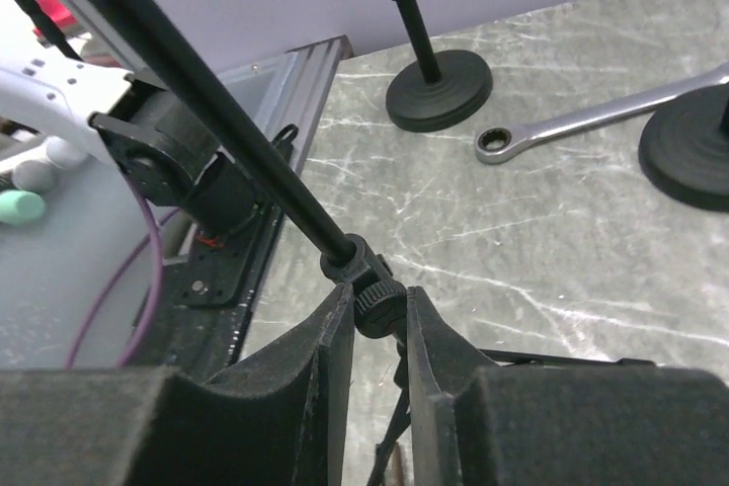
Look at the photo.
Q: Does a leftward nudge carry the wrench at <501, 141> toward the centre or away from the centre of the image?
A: toward the centre
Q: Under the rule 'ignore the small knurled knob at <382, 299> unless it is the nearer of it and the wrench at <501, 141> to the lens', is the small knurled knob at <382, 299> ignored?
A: no
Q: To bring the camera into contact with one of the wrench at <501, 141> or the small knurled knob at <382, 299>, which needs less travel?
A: the small knurled knob
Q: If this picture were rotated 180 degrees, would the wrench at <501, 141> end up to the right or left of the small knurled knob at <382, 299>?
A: left
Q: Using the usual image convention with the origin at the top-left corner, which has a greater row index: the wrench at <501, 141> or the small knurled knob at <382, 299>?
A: the small knurled knob
